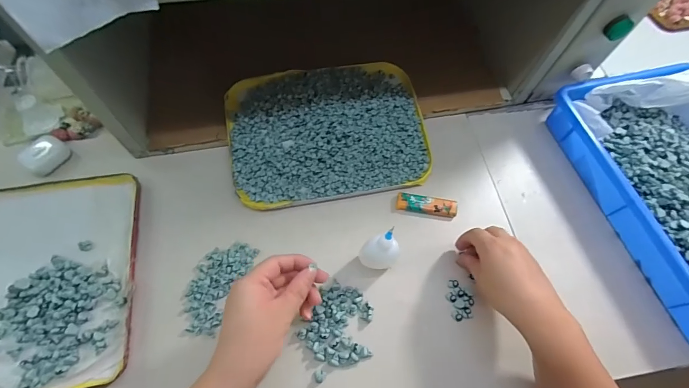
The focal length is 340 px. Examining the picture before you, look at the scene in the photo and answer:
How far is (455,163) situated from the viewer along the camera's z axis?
1.634 feet

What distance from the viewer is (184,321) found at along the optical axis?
382 millimetres

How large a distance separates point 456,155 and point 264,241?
11.85 inches

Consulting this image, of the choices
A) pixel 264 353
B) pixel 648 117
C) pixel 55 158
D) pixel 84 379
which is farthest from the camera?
pixel 648 117

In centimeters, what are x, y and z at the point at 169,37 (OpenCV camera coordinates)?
(-24.7, -22.0, 47.6)

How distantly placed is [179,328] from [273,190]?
0.191 m

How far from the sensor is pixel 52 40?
264 millimetres

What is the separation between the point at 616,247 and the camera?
0.449 meters

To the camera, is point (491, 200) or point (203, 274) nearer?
point (203, 274)

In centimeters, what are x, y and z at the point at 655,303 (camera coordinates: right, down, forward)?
(38.5, 13.6, 41.8)

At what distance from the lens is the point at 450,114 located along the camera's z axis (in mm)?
520

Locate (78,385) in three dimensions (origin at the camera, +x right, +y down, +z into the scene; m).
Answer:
(-0.273, 0.196, 0.346)

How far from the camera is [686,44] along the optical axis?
0.641m

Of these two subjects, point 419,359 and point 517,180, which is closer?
point 419,359

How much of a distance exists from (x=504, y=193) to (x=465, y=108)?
0.490ft

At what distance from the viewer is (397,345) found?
379 millimetres

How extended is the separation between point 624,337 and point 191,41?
690mm

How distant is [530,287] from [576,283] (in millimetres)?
149

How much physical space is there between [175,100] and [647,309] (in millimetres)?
690

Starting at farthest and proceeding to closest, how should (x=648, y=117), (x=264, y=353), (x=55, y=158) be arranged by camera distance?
1. (x=648, y=117)
2. (x=55, y=158)
3. (x=264, y=353)

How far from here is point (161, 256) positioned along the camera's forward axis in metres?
0.409

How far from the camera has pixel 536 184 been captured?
1.584ft
